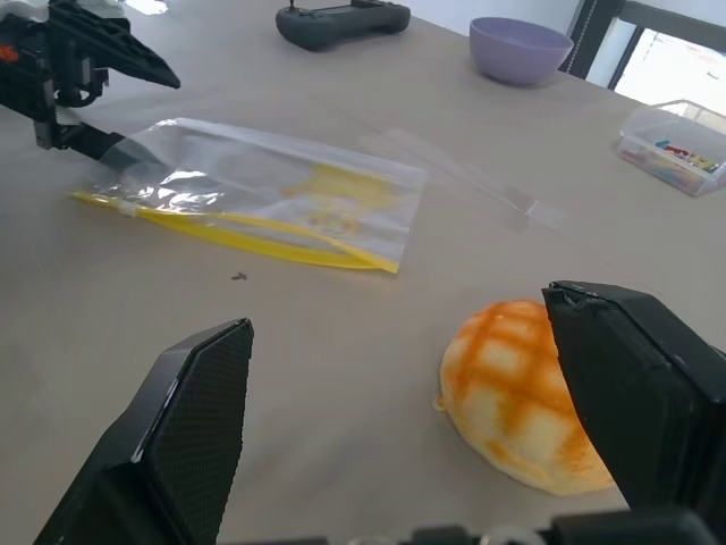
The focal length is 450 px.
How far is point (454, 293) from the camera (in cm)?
27.6
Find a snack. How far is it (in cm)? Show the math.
Position in the image: (517, 392)
Edges: (474, 313), (544, 491)
Size in pixels = √((544 - 474)² + (491 - 313)²) = 191 px
Actual size ≈ 8.4 cm
Distance = focal length · actual size / size in pixels = 450 · 8.4 / 191 = 19.8 cm
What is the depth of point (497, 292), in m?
0.28
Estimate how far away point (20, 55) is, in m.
0.27
